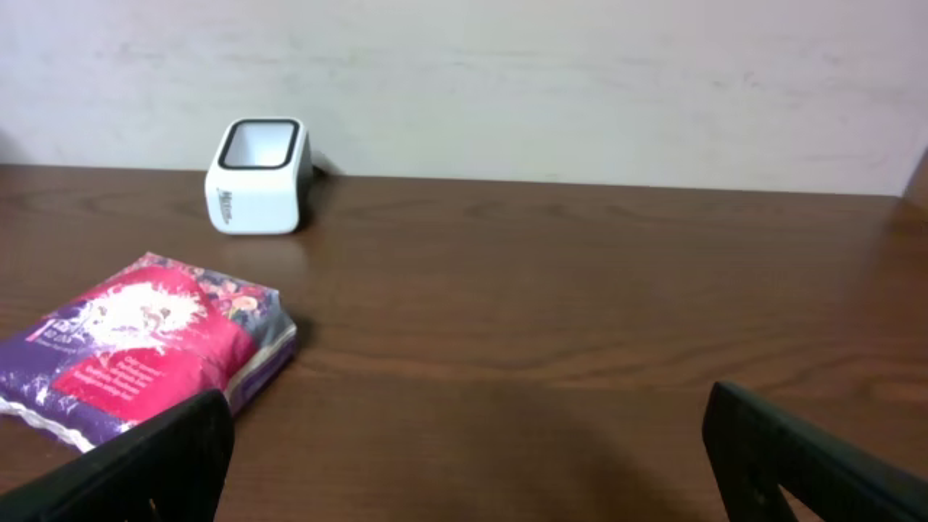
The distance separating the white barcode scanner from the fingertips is 42 cm.
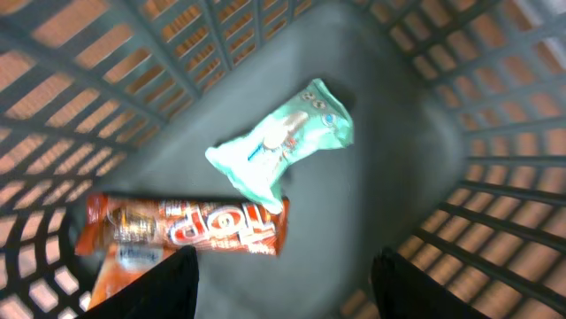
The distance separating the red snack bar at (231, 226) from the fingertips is 17 cm.
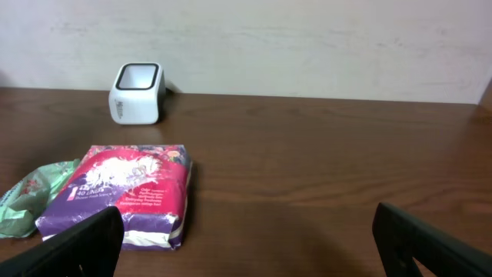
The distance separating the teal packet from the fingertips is 27 cm.
